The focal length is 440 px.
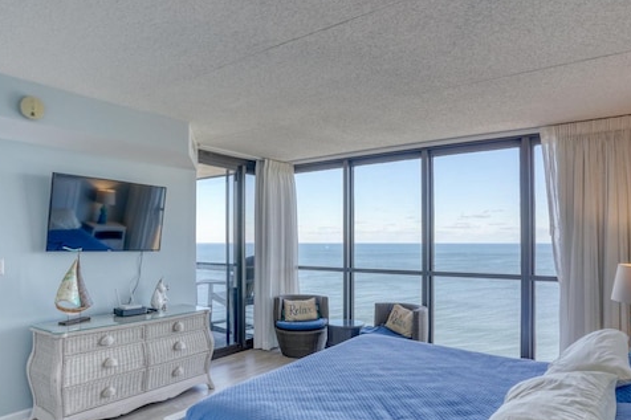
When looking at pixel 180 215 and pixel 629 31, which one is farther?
pixel 180 215

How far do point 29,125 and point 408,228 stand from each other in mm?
3893

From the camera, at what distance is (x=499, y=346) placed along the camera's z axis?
485 centimetres

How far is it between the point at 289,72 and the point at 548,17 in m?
1.36

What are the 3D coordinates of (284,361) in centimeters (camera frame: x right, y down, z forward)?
(-36, 169, 480)

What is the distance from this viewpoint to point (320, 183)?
585cm

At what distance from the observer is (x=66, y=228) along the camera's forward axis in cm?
320

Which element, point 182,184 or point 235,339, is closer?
point 182,184

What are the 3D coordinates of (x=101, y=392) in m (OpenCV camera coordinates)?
(-1.55, 1.32, 2.98)

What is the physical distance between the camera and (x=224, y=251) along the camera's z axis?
519 centimetres

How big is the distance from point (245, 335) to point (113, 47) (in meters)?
3.89

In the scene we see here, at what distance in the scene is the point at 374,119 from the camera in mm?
3903

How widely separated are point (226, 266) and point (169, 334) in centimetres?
173

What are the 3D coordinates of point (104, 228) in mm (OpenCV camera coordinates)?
(-1736, 151, 3448)

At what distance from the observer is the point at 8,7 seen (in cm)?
187

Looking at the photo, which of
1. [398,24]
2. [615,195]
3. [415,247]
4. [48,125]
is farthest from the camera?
[415,247]

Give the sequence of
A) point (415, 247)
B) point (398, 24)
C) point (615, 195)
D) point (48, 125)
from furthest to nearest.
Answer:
point (415, 247) → point (615, 195) → point (48, 125) → point (398, 24)

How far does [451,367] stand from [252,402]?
1.22 meters

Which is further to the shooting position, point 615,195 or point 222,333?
point 222,333

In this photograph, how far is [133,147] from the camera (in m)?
3.48

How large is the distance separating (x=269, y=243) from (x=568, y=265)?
3.08 meters

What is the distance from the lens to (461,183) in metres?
4.90

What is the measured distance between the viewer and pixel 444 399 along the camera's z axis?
199cm
